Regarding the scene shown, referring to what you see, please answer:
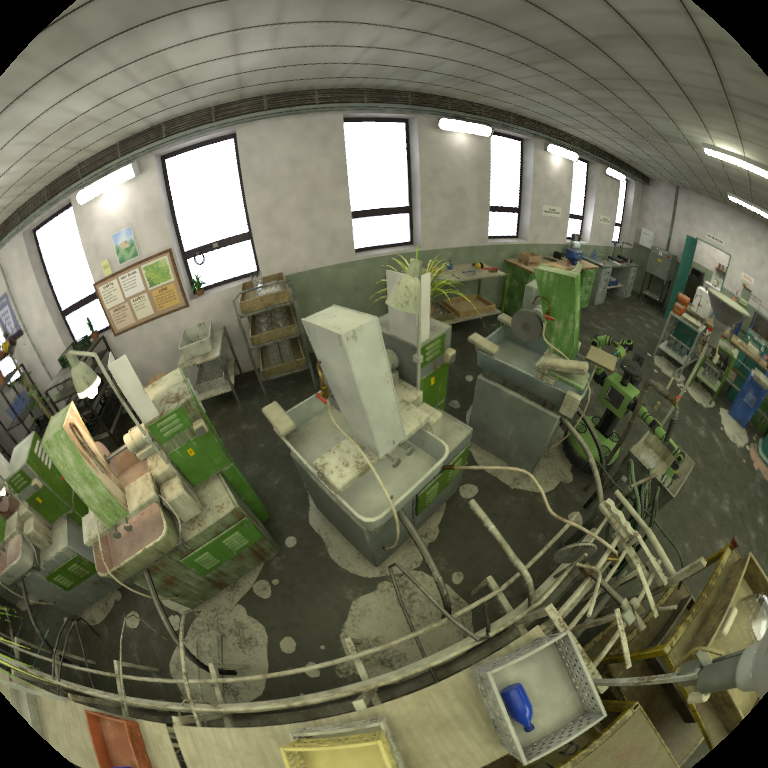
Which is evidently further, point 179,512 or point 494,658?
point 179,512

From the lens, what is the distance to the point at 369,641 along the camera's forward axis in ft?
4.326

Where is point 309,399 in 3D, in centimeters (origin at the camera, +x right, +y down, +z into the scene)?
(-43.1, 9.0, 167.6)

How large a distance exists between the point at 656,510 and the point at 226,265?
14.484ft

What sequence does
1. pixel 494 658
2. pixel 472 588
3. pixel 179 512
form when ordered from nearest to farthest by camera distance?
pixel 494 658 < pixel 179 512 < pixel 472 588

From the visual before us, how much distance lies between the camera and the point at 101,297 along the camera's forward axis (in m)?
2.166

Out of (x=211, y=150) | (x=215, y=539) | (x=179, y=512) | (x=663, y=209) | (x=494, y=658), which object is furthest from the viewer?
(x=663, y=209)

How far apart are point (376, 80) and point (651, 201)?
7215mm

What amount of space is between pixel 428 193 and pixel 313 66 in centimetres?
211.1

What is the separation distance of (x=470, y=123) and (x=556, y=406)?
3.352 m

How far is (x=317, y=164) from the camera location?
246.4cm

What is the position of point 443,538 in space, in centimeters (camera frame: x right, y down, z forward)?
(41.7, 108.3, 185.8)

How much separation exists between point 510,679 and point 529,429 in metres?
1.683

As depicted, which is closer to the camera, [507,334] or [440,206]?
[507,334]

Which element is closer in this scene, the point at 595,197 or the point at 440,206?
the point at 440,206

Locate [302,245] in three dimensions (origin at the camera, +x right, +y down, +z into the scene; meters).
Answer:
(-0.903, -1.535, 2.957)

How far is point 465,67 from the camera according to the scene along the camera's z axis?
134.8 cm

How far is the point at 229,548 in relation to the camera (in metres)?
1.410

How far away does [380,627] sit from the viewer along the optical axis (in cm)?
139.2

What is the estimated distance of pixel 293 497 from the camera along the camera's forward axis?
2.176 m

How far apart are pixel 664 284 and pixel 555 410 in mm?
6425

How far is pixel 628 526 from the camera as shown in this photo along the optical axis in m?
0.988

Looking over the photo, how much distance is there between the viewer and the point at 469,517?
77.38 inches
